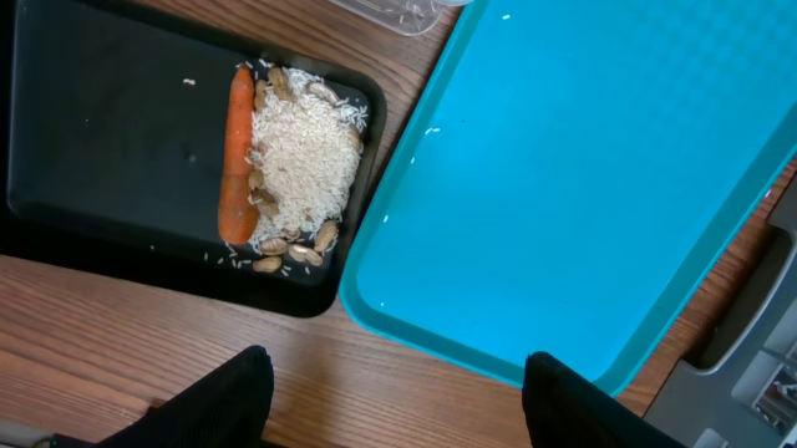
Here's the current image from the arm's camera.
Operator: lateral delta fingertips to the black tray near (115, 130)
(Unit: centimetres) A rough figure will do.
Robot: 21 left
Operator: How far away from the viewer does the black tray sit? (Unit: centimetres) A rough figure will do. Digits only.
Robot: 30
Operator: Is the carrot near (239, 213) less than 51 centimetres from where the fingers end?
Robot: yes
